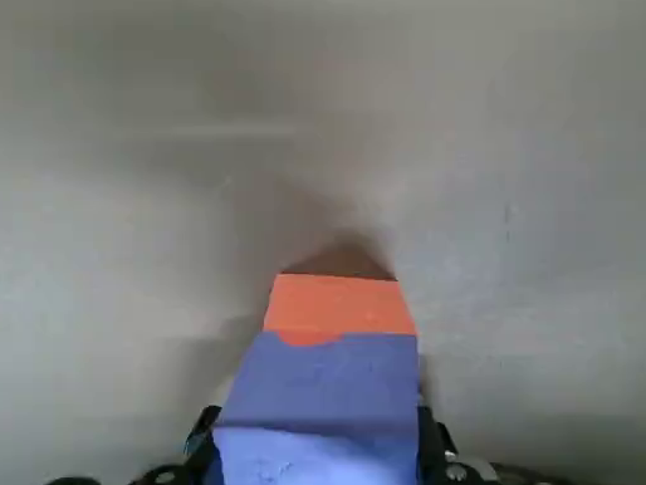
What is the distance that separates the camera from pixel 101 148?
22.4cm

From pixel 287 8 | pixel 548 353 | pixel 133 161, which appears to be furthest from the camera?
pixel 548 353

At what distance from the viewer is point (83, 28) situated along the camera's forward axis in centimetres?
21.0

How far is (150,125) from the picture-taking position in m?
0.221

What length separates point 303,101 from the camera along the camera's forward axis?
0.216 metres

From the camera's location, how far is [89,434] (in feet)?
0.877

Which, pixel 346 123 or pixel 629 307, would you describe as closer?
pixel 346 123

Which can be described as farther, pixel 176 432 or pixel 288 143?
pixel 176 432

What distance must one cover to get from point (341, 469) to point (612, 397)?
0.688 ft

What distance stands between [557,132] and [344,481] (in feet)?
0.587

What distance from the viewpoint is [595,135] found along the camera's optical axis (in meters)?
0.216

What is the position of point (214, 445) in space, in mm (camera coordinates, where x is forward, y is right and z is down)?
(126, -28, 52)

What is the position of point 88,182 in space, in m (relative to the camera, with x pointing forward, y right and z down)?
(0.229, -0.106, -0.027)

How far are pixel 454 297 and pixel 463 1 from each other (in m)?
0.134

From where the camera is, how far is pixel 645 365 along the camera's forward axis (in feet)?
0.815

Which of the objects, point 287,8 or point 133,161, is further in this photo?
point 133,161

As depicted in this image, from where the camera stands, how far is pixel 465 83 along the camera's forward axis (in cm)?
21.2

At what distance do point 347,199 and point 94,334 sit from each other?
0.474 feet

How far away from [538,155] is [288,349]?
14.7 centimetres

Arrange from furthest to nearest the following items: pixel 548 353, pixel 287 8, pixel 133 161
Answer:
1. pixel 548 353
2. pixel 133 161
3. pixel 287 8

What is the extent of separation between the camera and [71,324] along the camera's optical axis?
0.818 feet

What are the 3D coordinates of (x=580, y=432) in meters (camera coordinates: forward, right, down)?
(0.261, 0.145, 0.107)

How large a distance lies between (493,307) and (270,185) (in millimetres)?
126
